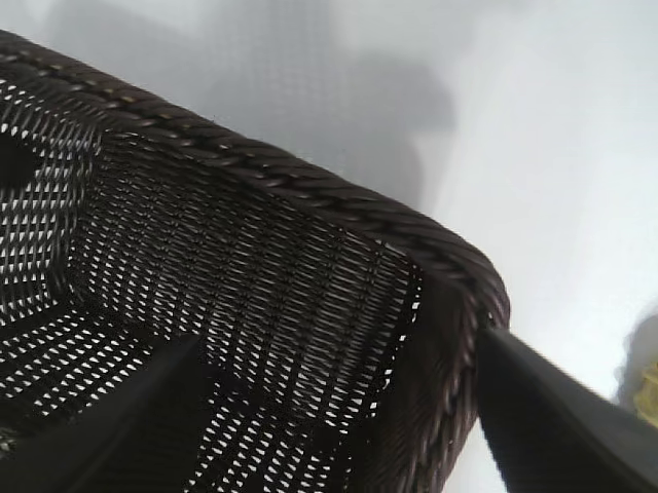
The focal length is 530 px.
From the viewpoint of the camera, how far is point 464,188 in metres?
0.333

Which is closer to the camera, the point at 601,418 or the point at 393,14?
the point at 601,418

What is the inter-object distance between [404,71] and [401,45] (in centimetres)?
1.7

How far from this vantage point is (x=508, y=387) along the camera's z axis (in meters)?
0.104

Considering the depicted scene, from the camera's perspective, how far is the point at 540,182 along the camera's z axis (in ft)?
1.058

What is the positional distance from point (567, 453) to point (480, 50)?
0.981 feet

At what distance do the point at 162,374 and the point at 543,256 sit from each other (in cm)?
27.4

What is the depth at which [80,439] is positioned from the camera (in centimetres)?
7.7

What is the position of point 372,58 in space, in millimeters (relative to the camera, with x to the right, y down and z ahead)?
(26, -116, 347)

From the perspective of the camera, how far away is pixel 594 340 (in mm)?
313

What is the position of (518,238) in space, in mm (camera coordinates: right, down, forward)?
(114, 2, 324)

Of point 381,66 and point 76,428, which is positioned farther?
point 381,66

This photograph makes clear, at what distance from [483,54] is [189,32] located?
0.200 m

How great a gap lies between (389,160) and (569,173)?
0.357 feet

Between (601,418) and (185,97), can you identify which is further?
(185,97)

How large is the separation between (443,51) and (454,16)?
23 millimetres

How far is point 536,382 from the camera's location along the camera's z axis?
0.093 metres

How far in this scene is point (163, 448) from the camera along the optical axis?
0.095m

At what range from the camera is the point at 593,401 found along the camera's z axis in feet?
0.286

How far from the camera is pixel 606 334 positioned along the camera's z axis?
31.1 centimetres

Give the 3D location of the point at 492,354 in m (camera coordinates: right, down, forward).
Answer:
(0.033, 0.025, 0.110)
